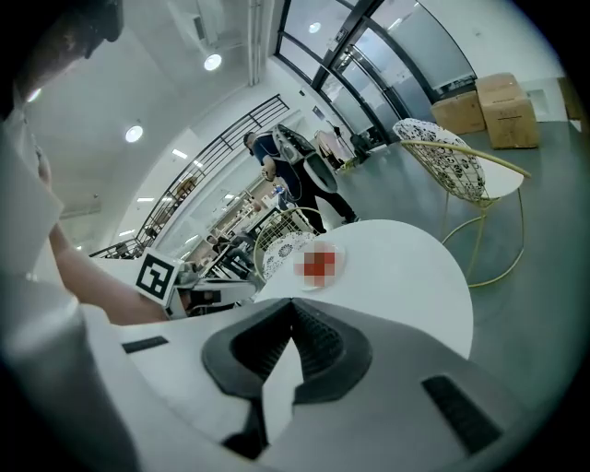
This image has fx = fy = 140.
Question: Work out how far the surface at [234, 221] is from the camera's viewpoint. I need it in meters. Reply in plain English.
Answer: Depth: 4.5 meters.

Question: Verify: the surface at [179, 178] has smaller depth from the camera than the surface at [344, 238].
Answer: No

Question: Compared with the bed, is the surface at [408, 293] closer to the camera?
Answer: I can't answer that: there isn't a bed in the photo.

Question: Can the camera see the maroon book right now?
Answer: No

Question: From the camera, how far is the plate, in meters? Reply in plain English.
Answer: Looks like 0.3 meters.

